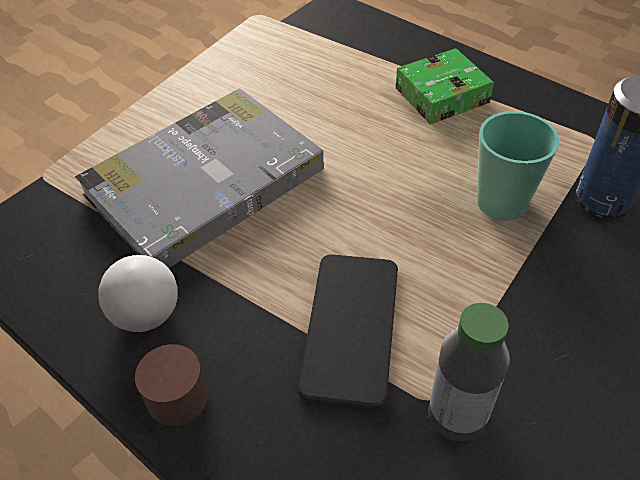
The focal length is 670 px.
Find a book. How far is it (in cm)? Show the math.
Pixel: (200, 177)
Endpoints: (113, 227), (281, 120)
Size in pixels = √((281 - 113)² + (227 - 120)²) = 199 px
Actual size ≈ 20.7 cm
Distance from the camera = focal length · actual size / size in pixels = 670 · 20.7 / 199 = 69.7 cm
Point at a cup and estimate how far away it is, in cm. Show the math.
Pixel: (507, 176)
Endpoints: (482, 211), (530, 114)
Size in pixels = √((530 - 482)² + (211 - 114)²) = 108 px
Actual size ≈ 10.1 cm
Distance from the camera = focal length · actual size / size in pixels = 670 · 10.1 / 108 = 62.7 cm
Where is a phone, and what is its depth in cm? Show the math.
Pixel: (350, 333)
Endpoints: (309, 327), (391, 335)
Size in pixels = √((391 - 309)² + (335 - 327)²) = 82 px
Actual size ≈ 6.9 cm
Distance from the camera = focal length · actual size / size in pixels = 670 · 6.9 / 82 = 56.4 cm
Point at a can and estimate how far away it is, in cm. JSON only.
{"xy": [614, 156], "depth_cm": 59.2}
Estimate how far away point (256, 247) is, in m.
0.638
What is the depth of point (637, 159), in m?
0.585
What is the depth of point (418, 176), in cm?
69.4
